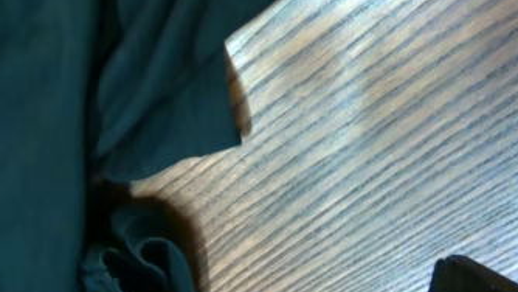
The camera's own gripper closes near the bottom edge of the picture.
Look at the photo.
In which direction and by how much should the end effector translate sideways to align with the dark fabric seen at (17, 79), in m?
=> 0.083 left
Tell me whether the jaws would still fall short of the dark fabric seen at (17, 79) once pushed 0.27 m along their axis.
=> No.
